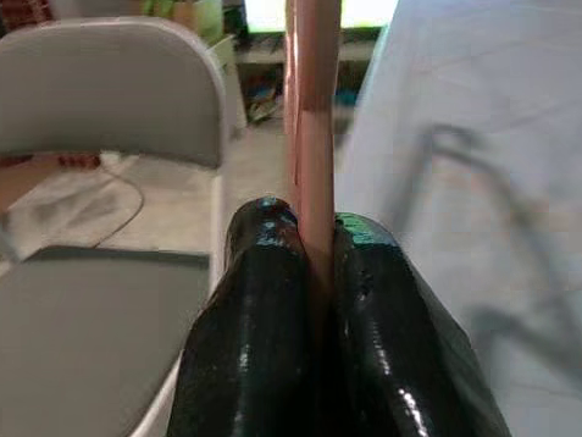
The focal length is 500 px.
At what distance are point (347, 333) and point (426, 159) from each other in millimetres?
196

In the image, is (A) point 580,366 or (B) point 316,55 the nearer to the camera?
(B) point 316,55

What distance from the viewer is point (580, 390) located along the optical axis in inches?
5.49

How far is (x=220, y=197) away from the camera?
0.66 m

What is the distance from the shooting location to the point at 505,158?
0.800 ft

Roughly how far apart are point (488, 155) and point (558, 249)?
0.236 feet

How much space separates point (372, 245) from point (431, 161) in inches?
7.21

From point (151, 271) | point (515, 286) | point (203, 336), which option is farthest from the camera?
point (151, 271)

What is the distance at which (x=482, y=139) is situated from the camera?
261 mm

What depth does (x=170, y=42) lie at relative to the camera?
62.0 centimetres

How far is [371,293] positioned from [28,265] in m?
0.86

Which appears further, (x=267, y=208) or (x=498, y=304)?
(x=498, y=304)

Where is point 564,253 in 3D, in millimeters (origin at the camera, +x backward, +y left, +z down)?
(-186, -101, 13)

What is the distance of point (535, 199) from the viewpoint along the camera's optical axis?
21.4 cm

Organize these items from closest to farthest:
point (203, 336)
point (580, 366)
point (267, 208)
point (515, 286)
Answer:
point (203, 336)
point (267, 208)
point (580, 366)
point (515, 286)

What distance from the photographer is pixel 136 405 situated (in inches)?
21.38

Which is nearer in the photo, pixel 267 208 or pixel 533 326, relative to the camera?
pixel 267 208

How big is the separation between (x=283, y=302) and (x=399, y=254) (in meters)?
0.02

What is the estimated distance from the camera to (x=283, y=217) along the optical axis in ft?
0.28

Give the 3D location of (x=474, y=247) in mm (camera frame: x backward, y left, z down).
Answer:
(-190, -69, 11)

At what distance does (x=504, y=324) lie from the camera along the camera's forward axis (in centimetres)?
16.1

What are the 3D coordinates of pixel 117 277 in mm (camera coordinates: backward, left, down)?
(-778, 269, 92)

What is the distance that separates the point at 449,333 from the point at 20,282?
33.13 inches
